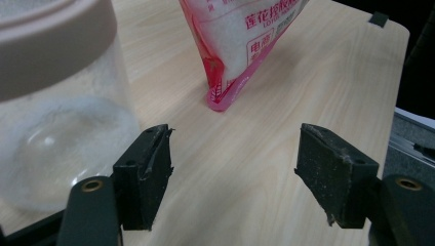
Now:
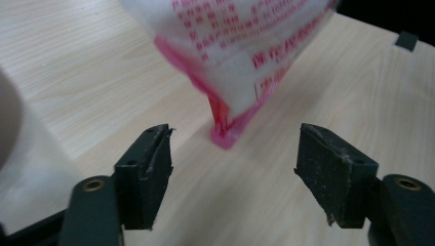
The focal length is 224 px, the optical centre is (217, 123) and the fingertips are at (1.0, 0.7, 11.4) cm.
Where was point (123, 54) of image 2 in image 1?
[138, 22]
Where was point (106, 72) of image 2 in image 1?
[124, 35]
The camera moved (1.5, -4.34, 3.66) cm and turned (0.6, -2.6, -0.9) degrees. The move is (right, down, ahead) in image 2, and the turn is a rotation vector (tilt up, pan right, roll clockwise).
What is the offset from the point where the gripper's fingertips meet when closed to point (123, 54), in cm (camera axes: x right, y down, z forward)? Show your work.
In image 1: (138, 22)
Lens distortion: small
Without the rotation = (138, 22) rotated by (-0.6, 2.6, 0.9) degrees = (151, 25)
Parallax in y = 25 − 54 = -29 px
Pixels from centre = 25 − 123 = -98 px
Depth = (focal length × move down − pixels from centre × move ahead) ÷ parallax = (224 × (-4.34) − (-98) × 3.66) ÷ (-29) = (-972.16 − (-358.68)) ÷ (-29) = -613.48 ÷ (-29) = 21.2 cm
Right of the camera = (x − centre x) × depth ÷ focal length = (123 − 217) × 21.2 ÷ 224 = -8.9 cm
Down from the camera = (y − centre y) × depth ÷ focal length = (54 − 123) × 21.2 ÷ 224 = -6.5 cm
From the fingertips = (right, down, depth) − fingertips = (-8.9, -6.5, 21.2) − (1.0, 0.7, 11.4) = (-9.9, -7.2, 9.8) cm
Between the fingers? no
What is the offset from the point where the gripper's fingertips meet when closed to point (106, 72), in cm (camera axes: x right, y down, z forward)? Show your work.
In image 1: (124, 35)
Lens distortion: small
Without the rotation = (124, 35) rotated by (-0.6, 2.6, 0.9) degrees = (137, 38)
Parallax in y = 38 − 72 = -34 px
Pixels from centre = 38 − 123 = -85 px
Depth = (focal length × move down − pixels from centre × move ahead) ÷ parallax = (224 × (-4.34) − (-85) × 3.66) ÷ (-34) = (-972.16 − (-311.1)) ÷ (-34) = -661.06 ÷ (-34) = 19.4 cm
Right of the camera ≈ -9.8 cm
Down from the camera ≈ -4.5 cm
From the fingertips = (right, down, depth) − fingertips = (-9.8, -4.5, 19.4) − (1.0, 0.7, 11.4) = (-10.8, -5.2, 8.0) cm
Between the fingers? no
